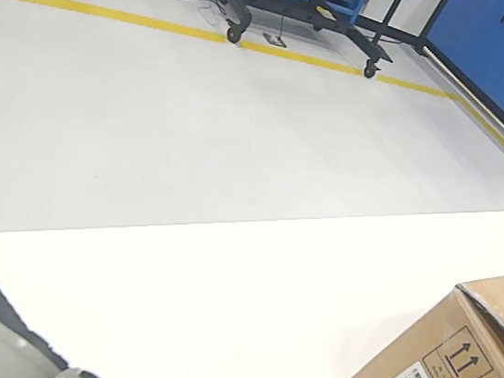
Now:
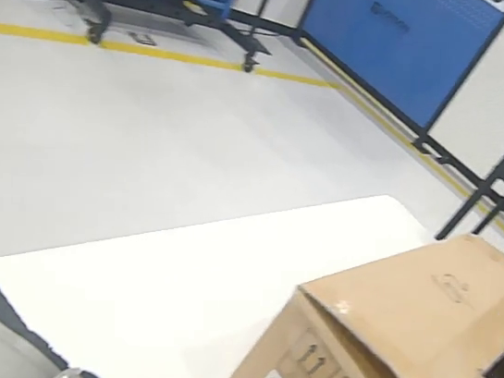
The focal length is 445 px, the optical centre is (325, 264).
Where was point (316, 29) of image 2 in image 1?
[440, 38]
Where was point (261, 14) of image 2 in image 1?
[387, 21]
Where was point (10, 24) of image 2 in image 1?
[162, 20]
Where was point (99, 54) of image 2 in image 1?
[235, 53]
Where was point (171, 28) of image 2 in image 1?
[302, 31]
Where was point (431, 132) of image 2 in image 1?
out of view
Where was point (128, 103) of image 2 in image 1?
[256, 100]
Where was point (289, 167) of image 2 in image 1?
[400, 174]
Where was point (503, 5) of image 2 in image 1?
out of view
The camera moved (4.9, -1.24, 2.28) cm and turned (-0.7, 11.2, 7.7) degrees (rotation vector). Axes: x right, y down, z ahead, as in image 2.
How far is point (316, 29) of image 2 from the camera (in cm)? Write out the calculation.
Same point in image 1: (440, 38)
Lens distortion: small
Without the rotation = (440, 38) rotated by (0.7, -11.2, -7.7) degrees = (321, 29)
Parallax in x = 321 - 316 = 5 px, too small to triangulate
Depth: about 371.4 cm
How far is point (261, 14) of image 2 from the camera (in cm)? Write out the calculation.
Same point in image 1: (387, 21)
Lens distortion: small
Without the rotation = (387, 21) rotated by (0.7, -11.2, -7.7) degrees = (266, 14)
Parallax in x = 266 - 261 = 5 px, too small to triangulate
Depth: about 333.3 cm
